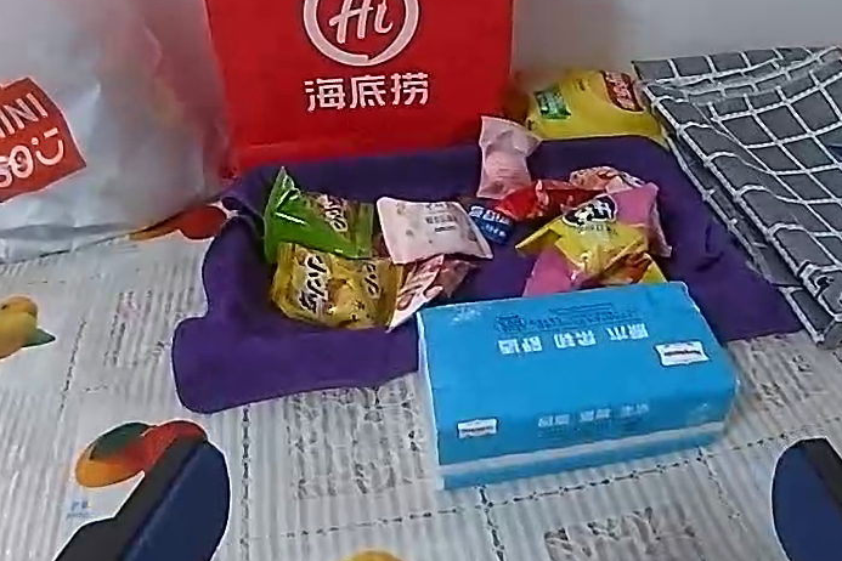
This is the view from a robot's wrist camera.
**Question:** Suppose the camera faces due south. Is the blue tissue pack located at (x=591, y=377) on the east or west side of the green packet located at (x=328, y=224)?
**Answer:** west

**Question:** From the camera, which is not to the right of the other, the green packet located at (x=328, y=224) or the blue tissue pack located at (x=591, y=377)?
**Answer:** the green packet

